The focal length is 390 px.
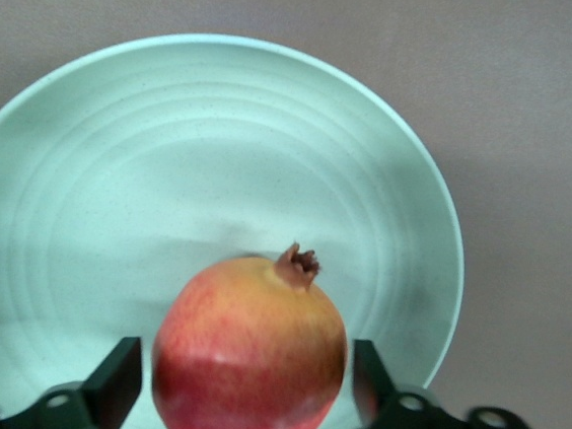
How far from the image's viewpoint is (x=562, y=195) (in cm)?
20.6

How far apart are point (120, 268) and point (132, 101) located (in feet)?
0.255

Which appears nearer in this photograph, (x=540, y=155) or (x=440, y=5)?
(x=440, y=5)

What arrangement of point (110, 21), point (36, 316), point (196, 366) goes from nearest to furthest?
1. point (196, 366)
2. point (110, 21)
3. point (36, 316)

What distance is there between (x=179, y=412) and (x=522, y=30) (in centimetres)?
21.2

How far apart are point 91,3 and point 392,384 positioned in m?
0.181

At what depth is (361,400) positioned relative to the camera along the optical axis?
13.3cm

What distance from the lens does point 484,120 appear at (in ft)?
0.620

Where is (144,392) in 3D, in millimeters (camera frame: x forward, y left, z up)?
(205, 75, -94)

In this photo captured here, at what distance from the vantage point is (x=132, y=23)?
160 mm

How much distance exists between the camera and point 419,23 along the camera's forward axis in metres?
0.172

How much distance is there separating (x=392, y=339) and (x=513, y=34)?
15.6cm

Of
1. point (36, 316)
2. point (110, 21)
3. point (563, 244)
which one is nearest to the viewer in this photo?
point (110, 21)

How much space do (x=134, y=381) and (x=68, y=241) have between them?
0.073m

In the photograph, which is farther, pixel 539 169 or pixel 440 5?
pixel 539 169

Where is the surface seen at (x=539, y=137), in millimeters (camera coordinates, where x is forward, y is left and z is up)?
(195, -125, 38)

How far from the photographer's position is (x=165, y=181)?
17.3 cm

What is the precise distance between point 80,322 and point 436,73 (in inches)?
8.10

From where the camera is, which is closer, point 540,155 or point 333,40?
point 333,40

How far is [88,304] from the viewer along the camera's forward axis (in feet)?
0.611

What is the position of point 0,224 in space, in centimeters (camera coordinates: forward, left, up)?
(16.1, 12.0, -0.4)

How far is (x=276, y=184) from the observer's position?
0.590 feet

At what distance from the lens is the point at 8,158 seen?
0.148m
